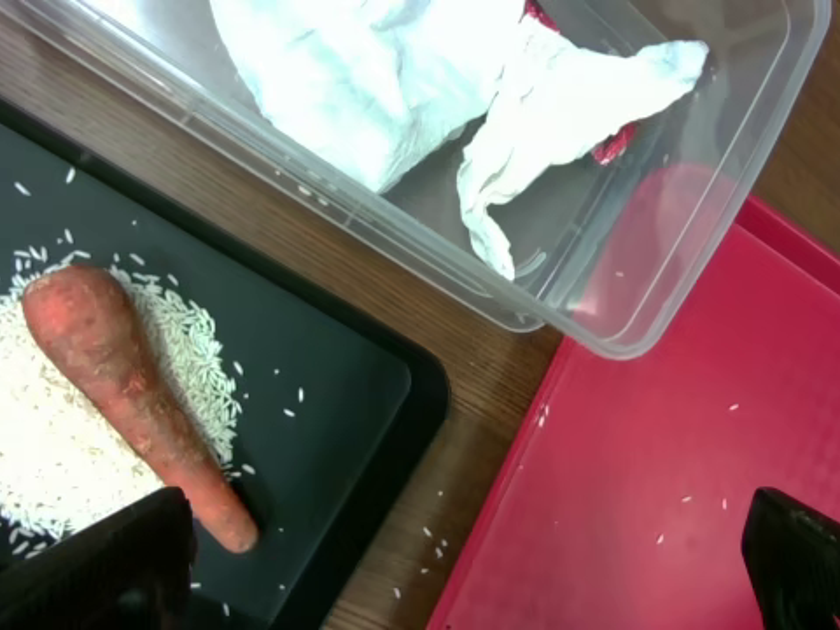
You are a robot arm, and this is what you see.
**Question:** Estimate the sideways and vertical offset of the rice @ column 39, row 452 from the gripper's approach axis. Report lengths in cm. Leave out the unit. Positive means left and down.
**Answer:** 19, 9

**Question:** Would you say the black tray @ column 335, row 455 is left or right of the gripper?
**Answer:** left

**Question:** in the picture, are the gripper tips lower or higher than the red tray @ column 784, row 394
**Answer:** Lower.

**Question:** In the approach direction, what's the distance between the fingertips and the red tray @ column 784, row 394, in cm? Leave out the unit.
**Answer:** 24

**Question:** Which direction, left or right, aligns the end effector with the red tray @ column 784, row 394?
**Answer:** right

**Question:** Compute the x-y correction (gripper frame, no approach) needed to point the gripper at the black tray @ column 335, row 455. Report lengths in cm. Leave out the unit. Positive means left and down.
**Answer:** 7, 12

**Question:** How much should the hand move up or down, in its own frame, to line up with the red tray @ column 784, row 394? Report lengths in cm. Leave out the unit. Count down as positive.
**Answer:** 14

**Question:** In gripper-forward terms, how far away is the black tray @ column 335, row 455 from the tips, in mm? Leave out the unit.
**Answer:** 157

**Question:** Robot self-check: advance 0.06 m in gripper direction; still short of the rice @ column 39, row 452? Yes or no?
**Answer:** Yes.

